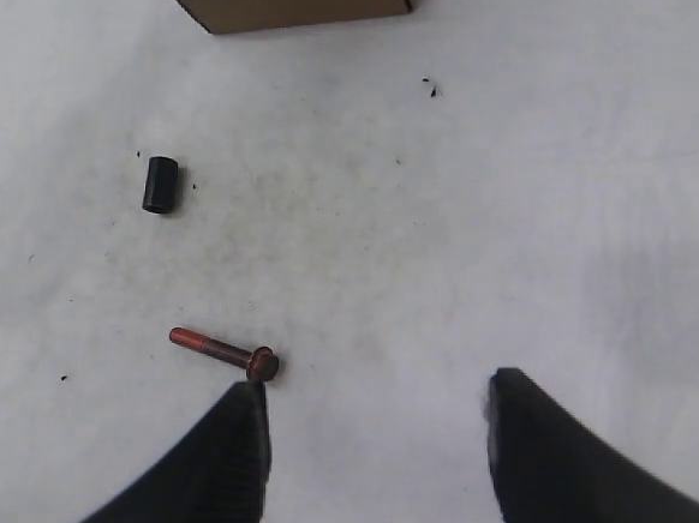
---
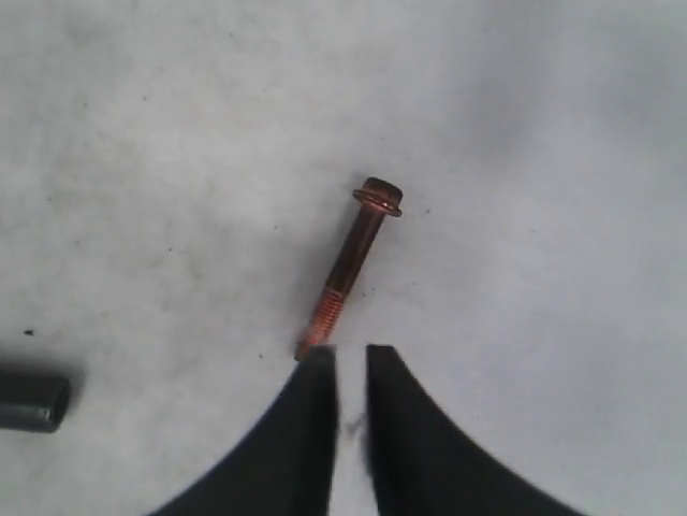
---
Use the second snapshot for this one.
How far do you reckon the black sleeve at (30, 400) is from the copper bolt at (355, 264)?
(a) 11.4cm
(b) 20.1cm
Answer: a
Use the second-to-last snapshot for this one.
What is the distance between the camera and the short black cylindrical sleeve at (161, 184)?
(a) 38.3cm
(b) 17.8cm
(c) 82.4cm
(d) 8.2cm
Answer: a
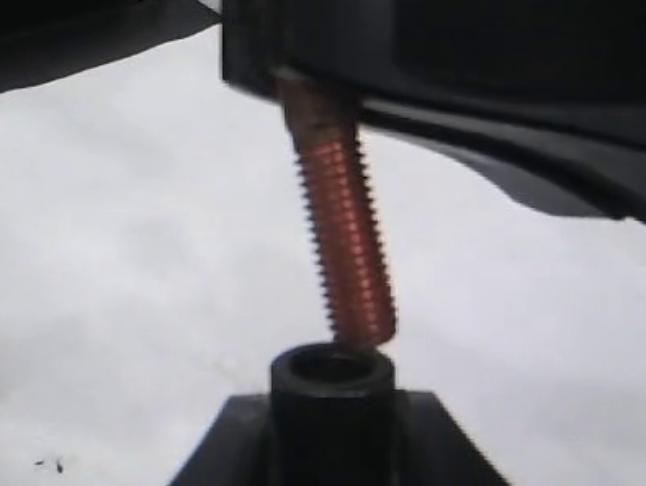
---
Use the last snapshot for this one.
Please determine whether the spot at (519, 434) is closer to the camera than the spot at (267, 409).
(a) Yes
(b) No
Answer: b
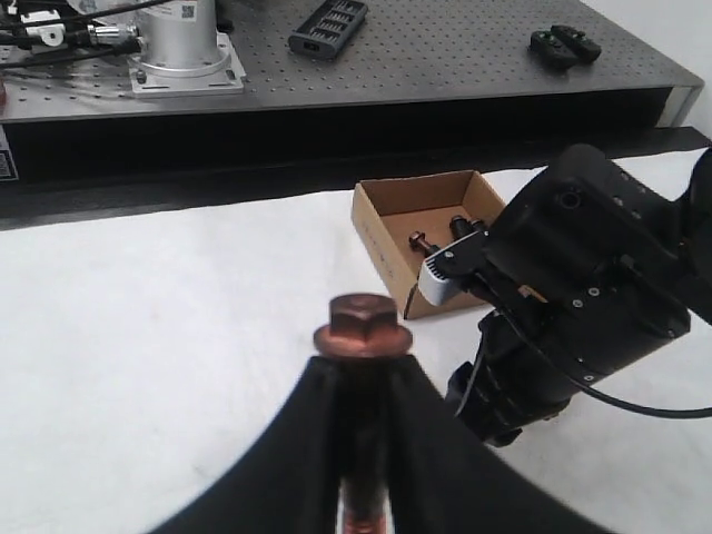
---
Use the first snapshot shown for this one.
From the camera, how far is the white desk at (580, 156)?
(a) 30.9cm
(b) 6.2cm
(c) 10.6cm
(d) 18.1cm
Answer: a
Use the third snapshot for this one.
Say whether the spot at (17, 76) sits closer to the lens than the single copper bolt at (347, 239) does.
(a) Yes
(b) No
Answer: b
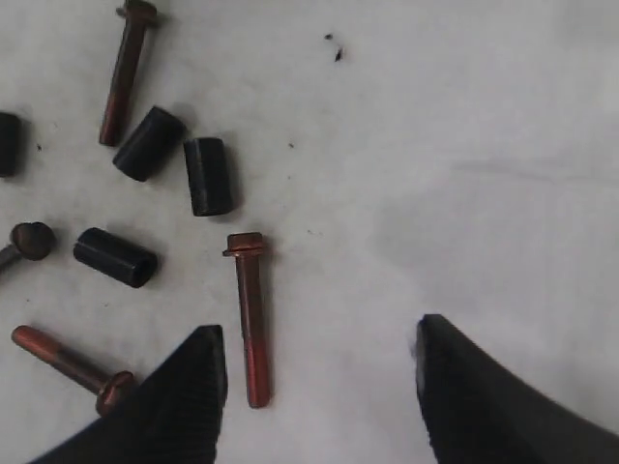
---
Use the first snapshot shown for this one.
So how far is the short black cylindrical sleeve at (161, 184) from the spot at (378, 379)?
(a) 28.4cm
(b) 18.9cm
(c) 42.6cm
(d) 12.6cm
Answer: b
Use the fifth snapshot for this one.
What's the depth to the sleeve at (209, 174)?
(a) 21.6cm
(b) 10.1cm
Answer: a
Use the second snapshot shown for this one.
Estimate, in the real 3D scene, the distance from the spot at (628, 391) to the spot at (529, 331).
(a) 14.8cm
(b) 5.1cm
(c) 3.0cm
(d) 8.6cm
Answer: b
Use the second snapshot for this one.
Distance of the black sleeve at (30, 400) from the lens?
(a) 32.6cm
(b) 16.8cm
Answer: b
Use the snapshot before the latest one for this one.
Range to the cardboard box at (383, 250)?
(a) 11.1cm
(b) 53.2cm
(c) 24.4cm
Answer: b
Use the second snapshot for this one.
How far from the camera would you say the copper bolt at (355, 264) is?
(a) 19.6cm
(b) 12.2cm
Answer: a
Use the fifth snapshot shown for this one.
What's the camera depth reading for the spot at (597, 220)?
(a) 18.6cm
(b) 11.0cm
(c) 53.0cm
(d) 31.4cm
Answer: a
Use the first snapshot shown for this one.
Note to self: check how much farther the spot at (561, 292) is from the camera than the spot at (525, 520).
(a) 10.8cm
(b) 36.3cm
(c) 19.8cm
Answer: c
